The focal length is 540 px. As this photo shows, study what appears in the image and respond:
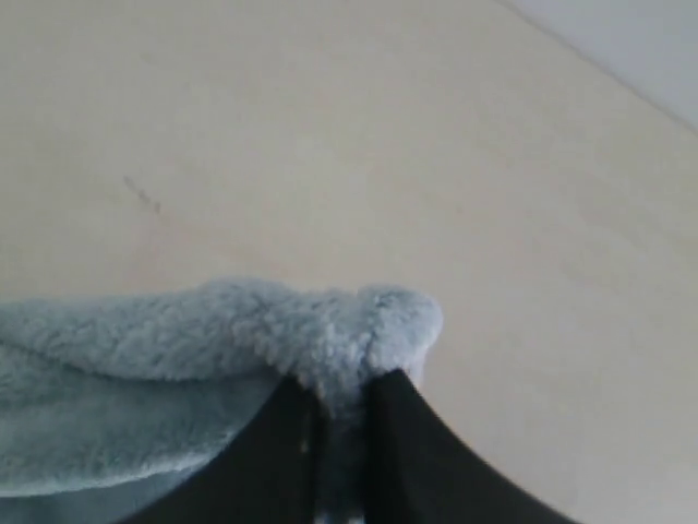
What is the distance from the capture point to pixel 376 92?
0.331 metres

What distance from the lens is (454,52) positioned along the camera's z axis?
35.9 cm

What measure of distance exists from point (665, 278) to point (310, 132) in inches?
10.72

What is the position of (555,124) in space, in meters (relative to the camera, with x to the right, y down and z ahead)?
(0.145, -0.080, 0.378)

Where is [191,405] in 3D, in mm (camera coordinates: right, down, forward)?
(-40, 42, 138)

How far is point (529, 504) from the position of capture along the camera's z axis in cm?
6.3

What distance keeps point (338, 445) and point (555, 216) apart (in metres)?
0.303

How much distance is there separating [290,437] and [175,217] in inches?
8.27

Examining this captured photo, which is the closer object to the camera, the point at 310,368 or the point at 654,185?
the point at 310,368

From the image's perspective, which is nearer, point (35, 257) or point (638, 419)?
point (35, 257)

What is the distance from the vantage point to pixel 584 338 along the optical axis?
34.6cm

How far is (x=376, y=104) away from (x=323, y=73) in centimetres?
3.7

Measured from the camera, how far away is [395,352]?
0.103 meters

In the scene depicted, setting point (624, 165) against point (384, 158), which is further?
point (624, 165)

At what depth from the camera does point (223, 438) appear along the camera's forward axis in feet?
0.448

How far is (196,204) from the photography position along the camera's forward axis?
27.5 cm

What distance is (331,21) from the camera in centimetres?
33.0

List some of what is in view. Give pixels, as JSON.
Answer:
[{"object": "towel", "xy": [326, 329]}]
